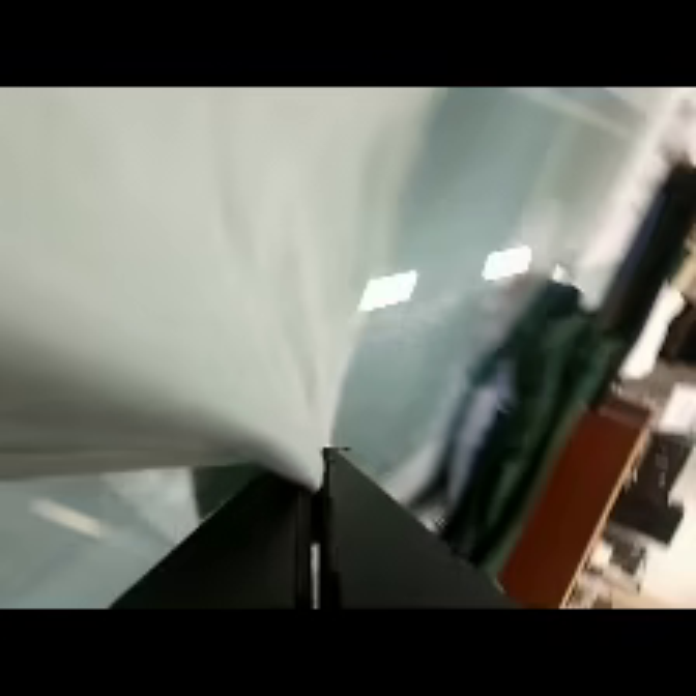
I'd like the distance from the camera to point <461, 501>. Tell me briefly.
Point <461, 501> sits about 598 millimeters away.
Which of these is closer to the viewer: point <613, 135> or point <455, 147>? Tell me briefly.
Point <455, 147>, I think.
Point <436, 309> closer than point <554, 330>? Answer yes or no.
Yes
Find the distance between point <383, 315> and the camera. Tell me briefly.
370 millimeters, roughly.
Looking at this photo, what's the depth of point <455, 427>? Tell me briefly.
Close to 560 millimeters.
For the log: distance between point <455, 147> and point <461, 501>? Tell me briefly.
332 millimeters or so.
